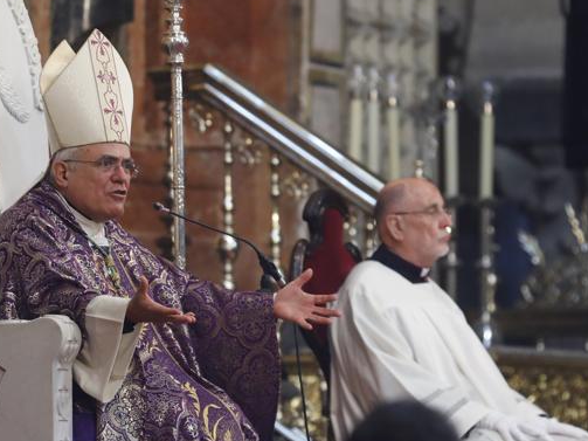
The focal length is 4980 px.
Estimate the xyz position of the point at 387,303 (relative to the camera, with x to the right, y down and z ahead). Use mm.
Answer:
(267, 237, 14211)

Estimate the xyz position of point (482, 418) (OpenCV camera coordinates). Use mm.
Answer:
(521, 547, 13784)

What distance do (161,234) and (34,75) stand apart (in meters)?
6.58

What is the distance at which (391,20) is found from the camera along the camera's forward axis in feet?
80.9

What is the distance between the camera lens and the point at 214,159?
21.5m

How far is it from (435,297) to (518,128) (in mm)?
12970

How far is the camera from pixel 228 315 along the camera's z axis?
13.5 metres

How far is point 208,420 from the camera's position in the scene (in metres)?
13.0

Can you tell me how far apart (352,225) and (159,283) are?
6.76 meters

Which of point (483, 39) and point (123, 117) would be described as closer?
point (123, 117)

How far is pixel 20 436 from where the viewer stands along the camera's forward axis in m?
12.4

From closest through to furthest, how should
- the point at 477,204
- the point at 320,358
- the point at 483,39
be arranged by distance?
1. the point at 320,358
2. the point at 477,204
3. the point at 483,39

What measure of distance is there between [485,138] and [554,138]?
20.4ft

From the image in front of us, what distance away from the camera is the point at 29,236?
13.0 meters

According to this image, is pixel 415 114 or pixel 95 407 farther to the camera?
pixel 415 114

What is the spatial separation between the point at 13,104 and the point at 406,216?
1245 mm

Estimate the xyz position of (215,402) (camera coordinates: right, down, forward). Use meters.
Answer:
(-0.21, 0.48, 13.21)

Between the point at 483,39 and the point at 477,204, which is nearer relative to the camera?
the point at 477,204

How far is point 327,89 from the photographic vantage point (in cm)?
2292

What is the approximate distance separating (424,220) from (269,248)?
4.12 m

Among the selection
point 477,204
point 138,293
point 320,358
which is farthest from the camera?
point 477,204

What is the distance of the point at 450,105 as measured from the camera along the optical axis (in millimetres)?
20909

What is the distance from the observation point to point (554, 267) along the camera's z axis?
76.8ft
